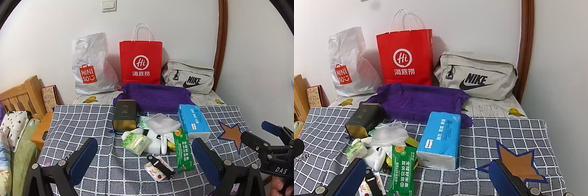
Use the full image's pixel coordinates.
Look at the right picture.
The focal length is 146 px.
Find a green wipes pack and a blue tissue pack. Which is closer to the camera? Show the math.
Green wipes pack: at (401, 175), depth ≈ 29.3 cm
Blue tissue pack: at (441, 141), depth ≈ 32.9 cm
Compare the depths: 29.3 < 32.9
Answer: green wipes pack
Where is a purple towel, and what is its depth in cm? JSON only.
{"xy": [419, 101], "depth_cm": 58.4}
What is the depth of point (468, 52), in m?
0.593
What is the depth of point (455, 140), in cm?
33.1
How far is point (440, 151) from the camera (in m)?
0.308
